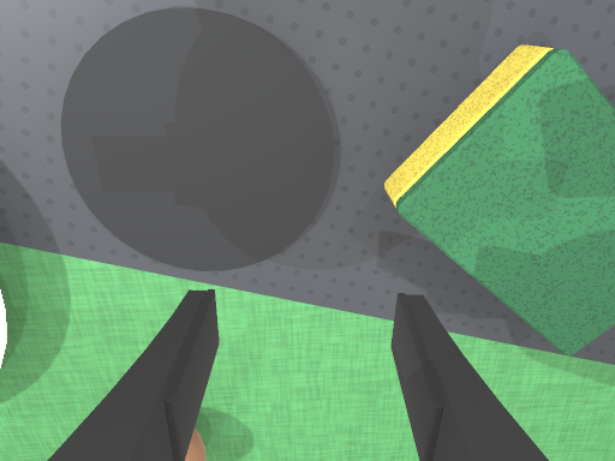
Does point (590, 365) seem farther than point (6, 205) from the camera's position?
Yes

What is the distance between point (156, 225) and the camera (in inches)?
6.83

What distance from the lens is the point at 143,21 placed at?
0.14 m

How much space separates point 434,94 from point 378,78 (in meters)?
0.02

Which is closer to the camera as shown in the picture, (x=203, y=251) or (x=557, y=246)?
(x=557, y=246)

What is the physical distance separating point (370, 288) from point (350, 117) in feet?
0.26

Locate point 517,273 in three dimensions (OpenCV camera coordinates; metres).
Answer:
(0.080, 0.016, 0.164)

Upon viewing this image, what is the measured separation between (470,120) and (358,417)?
0.552ft

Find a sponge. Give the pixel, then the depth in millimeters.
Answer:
(525, 193), 149 millimeters

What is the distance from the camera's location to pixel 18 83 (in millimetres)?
151

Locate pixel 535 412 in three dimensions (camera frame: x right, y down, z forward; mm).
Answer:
(128, 102, 240)

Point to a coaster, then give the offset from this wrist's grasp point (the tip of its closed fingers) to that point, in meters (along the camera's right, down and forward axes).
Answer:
(197,139), offset (-0.040, -0.055, 0.053)

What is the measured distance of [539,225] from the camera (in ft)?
0.51

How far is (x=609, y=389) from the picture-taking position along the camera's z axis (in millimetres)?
235

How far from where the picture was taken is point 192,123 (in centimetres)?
15.6

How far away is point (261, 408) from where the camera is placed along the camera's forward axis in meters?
0.23

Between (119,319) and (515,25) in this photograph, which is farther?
(119,319)

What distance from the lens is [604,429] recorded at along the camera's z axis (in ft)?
0.82

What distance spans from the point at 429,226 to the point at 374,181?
0.03m
